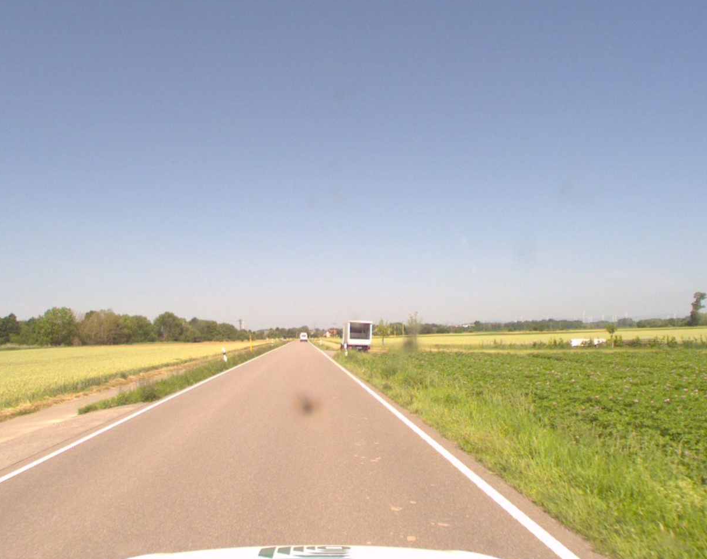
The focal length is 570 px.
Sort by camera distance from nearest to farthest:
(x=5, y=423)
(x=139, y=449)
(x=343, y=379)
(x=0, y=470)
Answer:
(x=0, y=470) < (x=139, y=449) < (x=5, y=423) < (x=343, y=379)

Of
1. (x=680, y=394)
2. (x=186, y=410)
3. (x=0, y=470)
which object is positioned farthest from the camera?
(x=680, y=394)

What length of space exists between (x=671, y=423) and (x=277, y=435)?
20.2 feet

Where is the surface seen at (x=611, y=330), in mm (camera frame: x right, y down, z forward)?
(26493, 5422, 62144)

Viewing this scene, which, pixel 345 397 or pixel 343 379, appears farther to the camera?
pixel 343 379

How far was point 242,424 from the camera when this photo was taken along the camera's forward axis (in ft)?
30.7

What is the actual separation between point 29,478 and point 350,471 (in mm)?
3792

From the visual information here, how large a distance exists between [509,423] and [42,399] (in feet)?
52.1

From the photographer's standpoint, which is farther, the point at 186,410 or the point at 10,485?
the point at 186,410

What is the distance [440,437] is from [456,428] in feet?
1.08

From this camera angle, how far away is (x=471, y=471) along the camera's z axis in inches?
241

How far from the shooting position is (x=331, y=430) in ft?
28.6

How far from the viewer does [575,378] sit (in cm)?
1859

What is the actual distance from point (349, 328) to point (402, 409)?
129 feet

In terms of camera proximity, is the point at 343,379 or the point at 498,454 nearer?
the point at 498,454

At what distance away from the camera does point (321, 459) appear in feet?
21.9

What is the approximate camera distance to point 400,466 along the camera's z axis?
6354 mm

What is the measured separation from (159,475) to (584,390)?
11.9m

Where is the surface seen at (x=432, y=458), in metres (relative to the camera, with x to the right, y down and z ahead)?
(0.92, 2.13, 6.81)

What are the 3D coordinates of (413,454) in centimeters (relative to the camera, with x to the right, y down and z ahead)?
(72, 217, 702)

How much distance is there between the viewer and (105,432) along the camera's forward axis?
9.21 meters

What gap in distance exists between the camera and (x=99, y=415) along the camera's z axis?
38.9ft

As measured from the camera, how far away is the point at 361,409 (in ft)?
36.5
